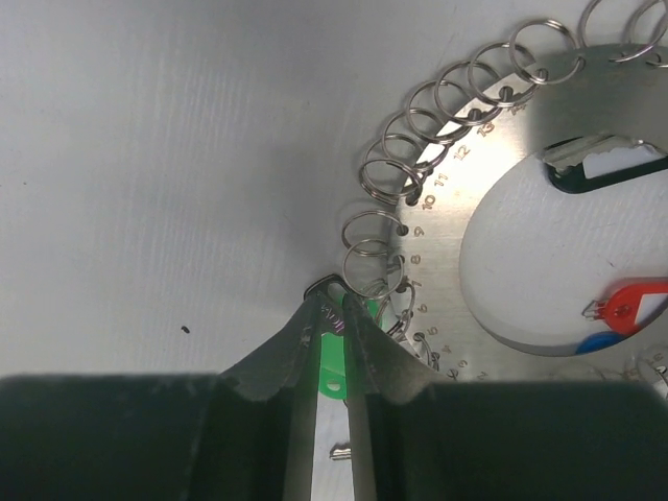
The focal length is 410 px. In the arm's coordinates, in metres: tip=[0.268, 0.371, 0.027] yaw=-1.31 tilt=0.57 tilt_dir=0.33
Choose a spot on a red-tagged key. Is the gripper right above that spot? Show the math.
Red-tagged key: pixel (618, 312)
Where the gripper would land: (332, 295)
Error right in the picture ≈ 0.114 m
Error up in the picture ≈ -0.009 m
Picture right, in the arm's axes = (cos(yaw), sin(yaw)) = (cos(-1.31), sin(-1.31)) = (0.258, -0.966)
Picture up, in the arm's axes = (-sin(yaw), cos(yaw)) = (0.966, 0.258)
Move = error right × picture right + error up × picture up = 0.114 × (0.258, -0.966) + (-0.009) × (0.966, 0.258) = (0.021, -0.112) m
New position = tip + move = (0.268, 0.371) + (0.021, -0.112) = (0.289, 0.259) m
Length of the move = √(0.021² + (-0.112)²) = 0.114 m
Lined up (within 0.02 m)? 0.114 ≥ 0.02, so no
